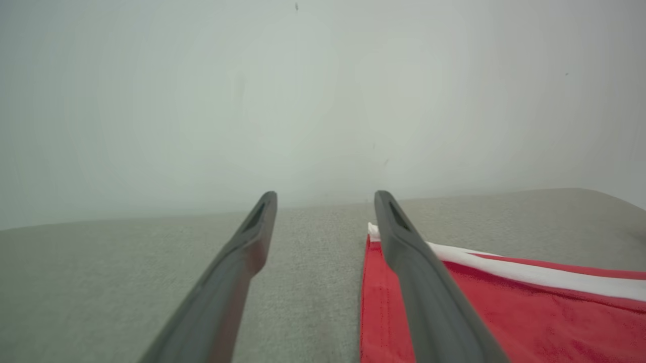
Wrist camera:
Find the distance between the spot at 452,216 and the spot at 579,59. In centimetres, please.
roughly 47.3 centimetres
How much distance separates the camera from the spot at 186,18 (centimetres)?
Maybe 31.8 centimetres.
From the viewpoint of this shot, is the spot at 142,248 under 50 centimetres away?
yes
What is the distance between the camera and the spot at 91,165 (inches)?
Approximately 14.6 inches.
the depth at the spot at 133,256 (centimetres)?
Around 21.5 centimetres.
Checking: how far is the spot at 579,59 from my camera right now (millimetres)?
461 millimetres from the camera.
